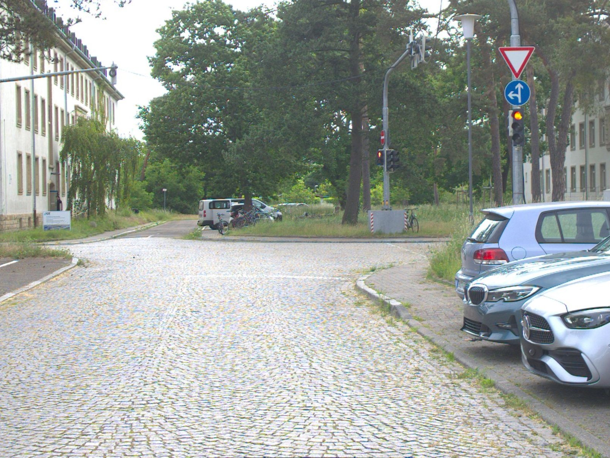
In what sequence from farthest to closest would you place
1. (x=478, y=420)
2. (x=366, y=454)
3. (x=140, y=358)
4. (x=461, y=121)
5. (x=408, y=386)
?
(x=461, y=121) → (x=140, y=358) → (x=408, y=386) → (x=478, y=420) → (x=366, y=454)

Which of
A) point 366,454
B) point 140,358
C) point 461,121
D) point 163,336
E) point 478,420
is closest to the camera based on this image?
point 366,454

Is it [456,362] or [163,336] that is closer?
[456,362]

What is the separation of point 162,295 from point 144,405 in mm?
11781

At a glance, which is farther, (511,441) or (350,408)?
(350,408)

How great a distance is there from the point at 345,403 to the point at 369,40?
166 ft

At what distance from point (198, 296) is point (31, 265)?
12.0 metres

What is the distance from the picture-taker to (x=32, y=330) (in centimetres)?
1615

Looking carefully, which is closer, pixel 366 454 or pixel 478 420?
pixel 366 454

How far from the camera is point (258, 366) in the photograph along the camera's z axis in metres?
12.1

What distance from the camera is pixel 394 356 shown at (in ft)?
44.0

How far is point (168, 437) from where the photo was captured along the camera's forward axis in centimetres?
835

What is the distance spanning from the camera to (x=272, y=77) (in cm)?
5837

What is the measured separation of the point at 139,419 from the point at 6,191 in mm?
54945

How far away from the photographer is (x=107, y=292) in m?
23.1

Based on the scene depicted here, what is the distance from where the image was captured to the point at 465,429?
9.03 meters

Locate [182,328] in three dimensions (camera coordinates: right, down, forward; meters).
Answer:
(-1.50, 1.20, 15.92)

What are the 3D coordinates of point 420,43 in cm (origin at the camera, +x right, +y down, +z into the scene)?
(458, -734, 5202)

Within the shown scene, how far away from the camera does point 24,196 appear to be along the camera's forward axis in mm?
65188

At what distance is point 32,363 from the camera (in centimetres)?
1253

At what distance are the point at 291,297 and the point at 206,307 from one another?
2573 millimetres

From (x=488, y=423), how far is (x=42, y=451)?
3.22 m

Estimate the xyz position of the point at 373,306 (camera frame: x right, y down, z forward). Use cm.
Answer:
(103, 116, 1979)
